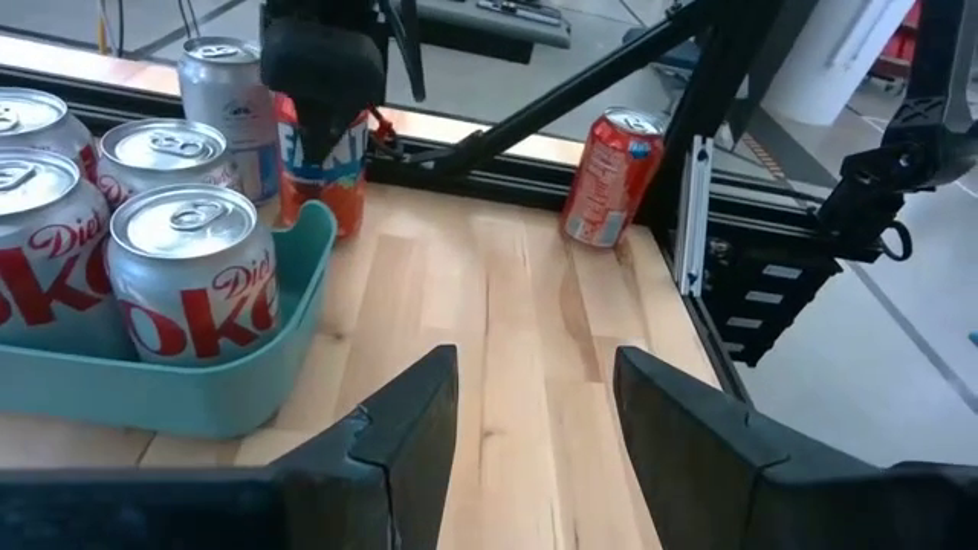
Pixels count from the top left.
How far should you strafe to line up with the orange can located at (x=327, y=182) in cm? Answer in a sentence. That's 13.7 cm to the left.
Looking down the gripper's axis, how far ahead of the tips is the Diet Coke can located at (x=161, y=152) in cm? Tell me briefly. Still 15.1 cm.
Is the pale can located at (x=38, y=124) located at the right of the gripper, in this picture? no
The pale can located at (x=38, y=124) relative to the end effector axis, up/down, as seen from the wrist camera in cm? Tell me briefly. Just 4.5 cm up.
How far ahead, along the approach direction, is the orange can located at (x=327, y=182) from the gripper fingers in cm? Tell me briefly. About 28.0 cm.
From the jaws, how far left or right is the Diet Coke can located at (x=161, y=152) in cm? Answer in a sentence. My estimate is 17.4 cm to the left.
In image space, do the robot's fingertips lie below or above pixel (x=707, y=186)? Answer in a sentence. The robot's fingertips appear below pixel (x=707, y=186) in the shot.
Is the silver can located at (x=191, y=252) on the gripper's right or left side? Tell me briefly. From what I can see, left.
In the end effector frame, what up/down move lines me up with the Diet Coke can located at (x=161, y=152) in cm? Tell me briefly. Just 3.2 cm up.
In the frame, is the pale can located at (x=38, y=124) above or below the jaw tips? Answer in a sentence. The pale can located at (x=38, y=124) appears above the jaw tips in the frame.
